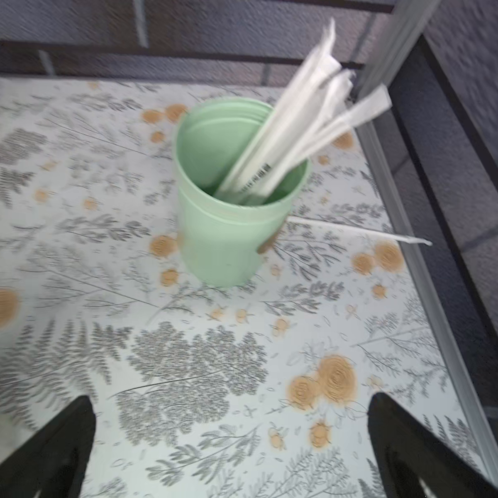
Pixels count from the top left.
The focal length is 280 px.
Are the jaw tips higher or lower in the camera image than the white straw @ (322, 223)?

lower

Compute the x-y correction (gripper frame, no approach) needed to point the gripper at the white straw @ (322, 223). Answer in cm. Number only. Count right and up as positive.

12.5, -5.0

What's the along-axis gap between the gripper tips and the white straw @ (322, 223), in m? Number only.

0.291

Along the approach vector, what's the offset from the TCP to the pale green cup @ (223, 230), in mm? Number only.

143

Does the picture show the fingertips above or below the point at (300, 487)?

above

